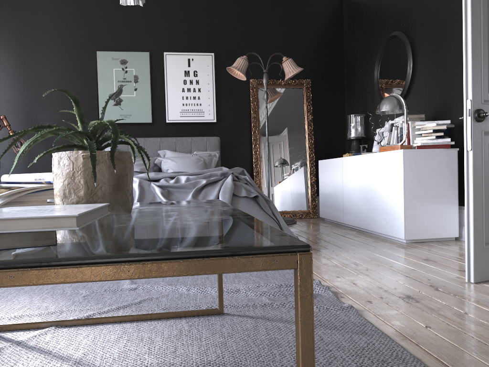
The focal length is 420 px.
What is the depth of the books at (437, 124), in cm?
413.6
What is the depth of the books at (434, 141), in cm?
414.0
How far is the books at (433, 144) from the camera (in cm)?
411.3
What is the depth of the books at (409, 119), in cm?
460.0
